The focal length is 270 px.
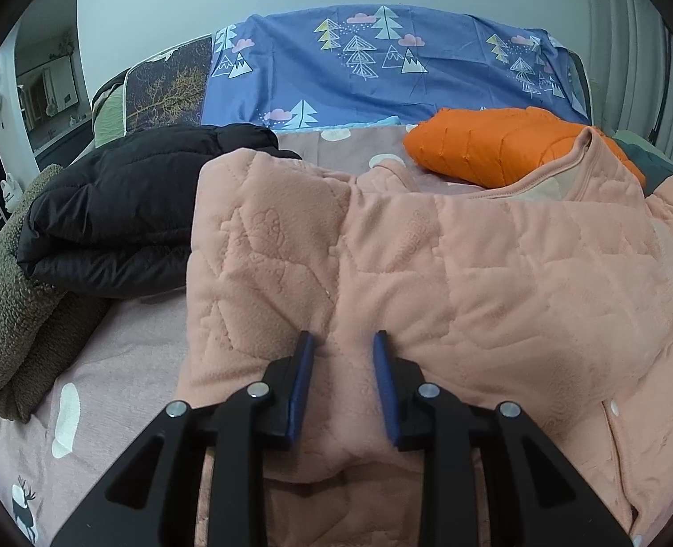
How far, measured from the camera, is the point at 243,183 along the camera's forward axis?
127mm

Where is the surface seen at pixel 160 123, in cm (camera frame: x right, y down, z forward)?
(-67.4, -56.6, 76.0)

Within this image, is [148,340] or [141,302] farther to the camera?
[141,302]

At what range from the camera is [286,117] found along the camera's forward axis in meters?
0.72

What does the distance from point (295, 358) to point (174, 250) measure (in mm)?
127

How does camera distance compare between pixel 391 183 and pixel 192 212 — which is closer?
pixel 192 212

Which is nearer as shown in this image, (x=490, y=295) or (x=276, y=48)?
(x=490, y=295)

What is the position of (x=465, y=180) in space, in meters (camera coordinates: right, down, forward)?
(0.184, -0.133, 0.344)

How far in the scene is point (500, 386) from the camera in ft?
0.31

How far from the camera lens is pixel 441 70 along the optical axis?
0.65 m

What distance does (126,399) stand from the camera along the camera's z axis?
0.397 ft

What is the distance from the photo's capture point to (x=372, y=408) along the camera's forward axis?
0.304 ft

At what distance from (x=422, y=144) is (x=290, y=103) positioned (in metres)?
0.55

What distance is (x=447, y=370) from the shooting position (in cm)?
10.4

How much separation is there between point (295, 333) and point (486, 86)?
987 mm

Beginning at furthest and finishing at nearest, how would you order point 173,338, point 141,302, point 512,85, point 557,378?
point 512,85
point 141,302
point 173,338
point 557,378

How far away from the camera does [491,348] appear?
0.11 meters

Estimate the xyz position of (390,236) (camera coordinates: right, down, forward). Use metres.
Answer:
(0.027, -0.018, 0.135)

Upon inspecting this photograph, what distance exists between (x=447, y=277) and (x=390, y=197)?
0.179 ft

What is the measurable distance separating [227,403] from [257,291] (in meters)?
0.05

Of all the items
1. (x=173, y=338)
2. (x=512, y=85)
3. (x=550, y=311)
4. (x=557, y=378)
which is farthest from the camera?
(x=512, y=85)

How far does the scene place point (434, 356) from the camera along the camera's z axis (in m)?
0.11

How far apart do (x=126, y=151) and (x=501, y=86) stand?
102.3 cm
